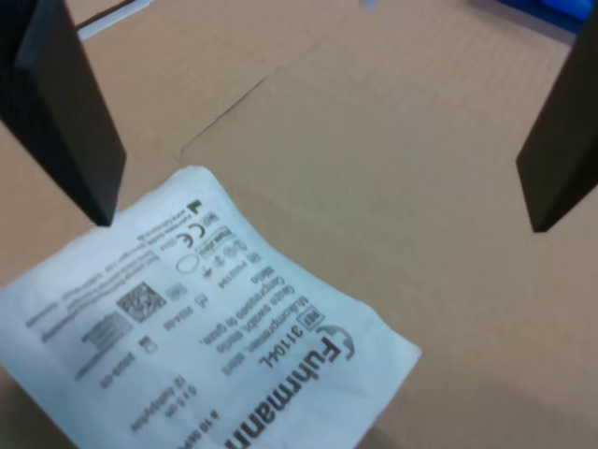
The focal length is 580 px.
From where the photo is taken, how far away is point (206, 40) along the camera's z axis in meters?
0.275

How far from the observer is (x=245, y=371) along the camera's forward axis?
0.429 ft

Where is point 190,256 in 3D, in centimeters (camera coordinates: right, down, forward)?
(-2.9, 0.9, 14.9)

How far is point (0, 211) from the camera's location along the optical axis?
18.6cm

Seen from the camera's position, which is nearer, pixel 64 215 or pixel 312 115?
pixel 64 215

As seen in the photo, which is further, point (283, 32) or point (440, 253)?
point (283, 32)

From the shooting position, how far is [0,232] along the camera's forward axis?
0.181m

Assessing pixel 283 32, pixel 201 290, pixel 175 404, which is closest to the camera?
pixel 175 404

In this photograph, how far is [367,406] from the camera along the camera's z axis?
0.437ft

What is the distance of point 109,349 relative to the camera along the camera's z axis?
12.7cm

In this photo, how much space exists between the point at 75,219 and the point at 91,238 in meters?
0.048

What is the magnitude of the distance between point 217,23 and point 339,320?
19.4 cm

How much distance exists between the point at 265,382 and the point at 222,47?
18.9 centimetres

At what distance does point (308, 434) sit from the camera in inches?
4.93

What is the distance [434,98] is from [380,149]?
0.055 metres

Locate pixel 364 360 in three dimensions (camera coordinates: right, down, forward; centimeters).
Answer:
(1.5, 3.4, 14.1)

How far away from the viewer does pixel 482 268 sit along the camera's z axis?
21.2cm

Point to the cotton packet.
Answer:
(201,337)
